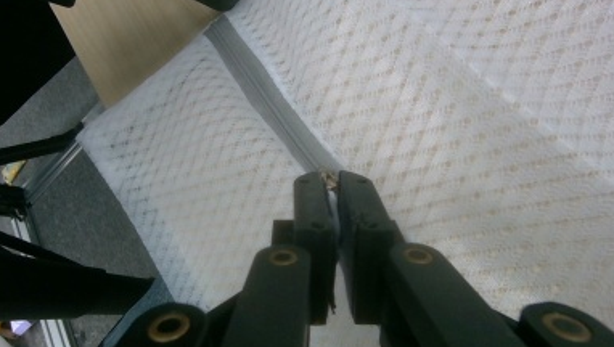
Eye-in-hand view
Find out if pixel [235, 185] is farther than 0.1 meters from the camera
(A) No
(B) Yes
(B) Yes
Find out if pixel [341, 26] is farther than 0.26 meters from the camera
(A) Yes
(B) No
(B) No
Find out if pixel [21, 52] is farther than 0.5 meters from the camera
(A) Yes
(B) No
(A) Yes
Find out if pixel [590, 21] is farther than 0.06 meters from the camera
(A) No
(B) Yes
(B) Yes
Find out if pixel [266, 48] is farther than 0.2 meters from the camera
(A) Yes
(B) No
(B) No
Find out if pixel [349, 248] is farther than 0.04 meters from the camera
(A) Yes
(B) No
(A) Yes
